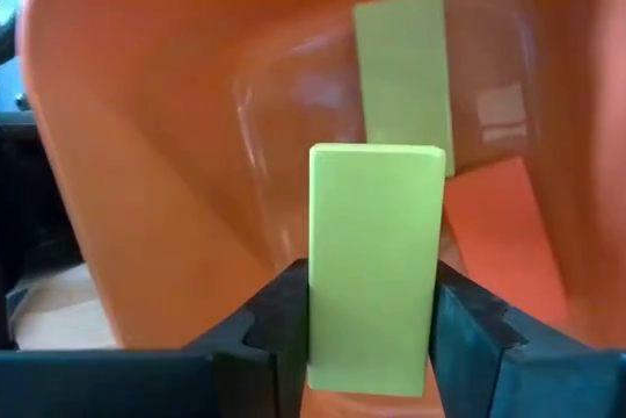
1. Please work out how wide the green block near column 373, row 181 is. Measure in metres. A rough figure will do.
The width of the green block near column 373, row 181 is 0.03 meters.
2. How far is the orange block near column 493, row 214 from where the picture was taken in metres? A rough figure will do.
Along the camera's viewing axis, the orange block near column 493, row 214 is 0.14 meters out.
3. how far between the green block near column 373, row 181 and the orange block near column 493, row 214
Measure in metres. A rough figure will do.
From the green block near column 373, row 181 to the orange block near column 493, row 214 it is 0.07 meters.
